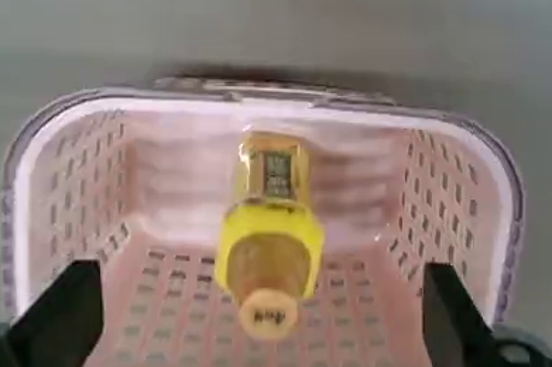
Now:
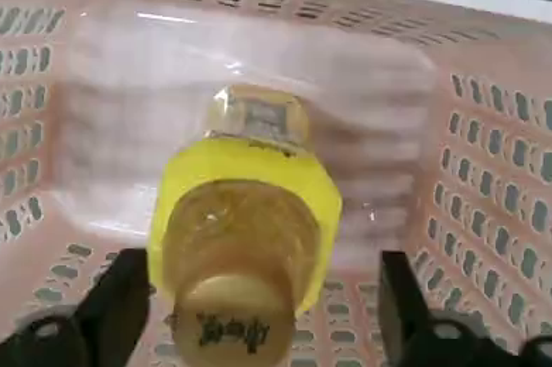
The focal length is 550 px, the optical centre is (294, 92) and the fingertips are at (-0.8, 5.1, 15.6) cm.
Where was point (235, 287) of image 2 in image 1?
[267, 295]
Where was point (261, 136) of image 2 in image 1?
[274, 196]
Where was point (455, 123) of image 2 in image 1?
[411, 151]
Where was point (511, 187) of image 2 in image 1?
[441, 202]
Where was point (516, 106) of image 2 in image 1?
[441, 150]
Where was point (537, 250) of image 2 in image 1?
[454, 246]
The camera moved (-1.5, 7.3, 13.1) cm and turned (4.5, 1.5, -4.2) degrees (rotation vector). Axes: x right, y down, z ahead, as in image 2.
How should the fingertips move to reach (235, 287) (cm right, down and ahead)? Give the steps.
Same point in image 1: (267, 295)
Lens distortion: small
Without the rotation = (267, 295) rotated by (-4.5, -1.5, 4.2) degrees = (234, 343)
Disparity in y = 343 - 287 = 56 px
Pixels from centre = 343 - 92 = 251 px
Depth = (focal length * move down - pixels from centre * move ahead) / disparity = (550 * 7.3 - 251 * 13.1) / 56 = (4015 - 3288.1) / 56 = 726.9 / 56 = 13.0 cm
Right of the camera = (x - centre x) * depth / focal length = (235 - 294) * 13.0 / 550 = -1.4 cm
Down from the camera = (y - centre y) * depth / focal length = (287 - 92) * 13.0 / 550 = 4.6 cm
Offset = (right, down, depth) - fingertips = (-1.4, 4.6, 13.0) - (-0.8, 5.1, 15.6) = (-0.6, -0.5, -2.6) cm
Would the fingertips close on that exact spot? maybe
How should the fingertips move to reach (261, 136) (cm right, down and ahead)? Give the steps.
Same point in image 1: (274, 196)
Lens distortion: small
Without the rotation = (274, 196) rotated by (-4.5, -1.5, 4.2) degrees = (250, 239)
Disparity in y = 239 - 136 = 103 px
Pixels from centre = 239 - 92 = 147 px
Depth = (focal length * move down - pixels from centre * move ahead) / disparity = (550 * 7.3 - 147 * 13.1) / 103 = (4015 - 1925.7) / 103 = 2089.3 / 103 = 20.3 cm
Right of the camera = (x - centre x) * depth / focal length = (261 - 294) * 20.3 / 550 = -1.2 cm
Down from the camera = (y - centre y) * depth / focal length = (136 - 92) * 20.3 / 550 = 1.6 cm
Offset = (right, down, depth) - fingertips = (-1.2, 1.6, 20.3) - (-0.8, 5.1, 15.6) = (-0.4, -3.5, 4.7) cm
Would the fingertips close on that exact spot? no
